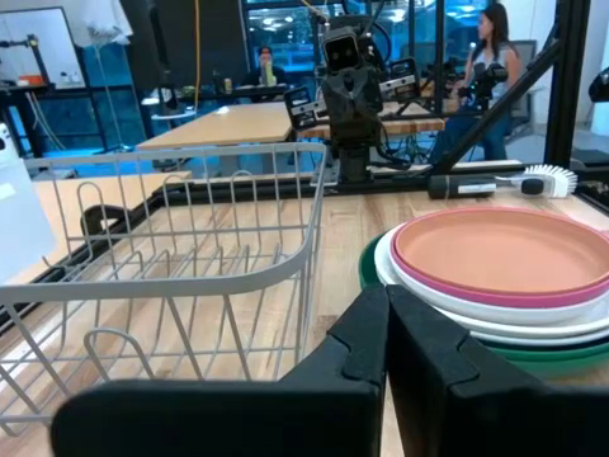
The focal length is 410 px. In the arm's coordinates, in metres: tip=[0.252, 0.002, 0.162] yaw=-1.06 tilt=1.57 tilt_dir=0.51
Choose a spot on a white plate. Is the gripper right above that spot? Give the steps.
White plate: pixel (517, 316)
Going straight down, the gripper lands: below the image
Offset right in the image ≈ 0.097 m
Offset up in the image ≈ 0.149 m
Image right, in the arm's axes = (cos(yaw), sin(yaw)) = (cos(-1.06), sin(-1.06)) = (0.489, -0.872)
Image up, in the arm's axes = (-sin(yaw), cos(yaw)) = (0.872, 0.489)
Move = offset right * image right + offset up * image up = 0.097 * (0.489, -0.872) + 0.149 * (0.872, 0.489) = (0.177, -0.012) m
Goal = tip + move = (0.252, 0.002) + (0.177, -0.012) = (0.429, -0.010) m
Length of the move = sqrt(0.177^2 + (-0.012)^2) = 0.177 m
Lined up (within 0.02 m)? 0.177 >= 0.02, so no
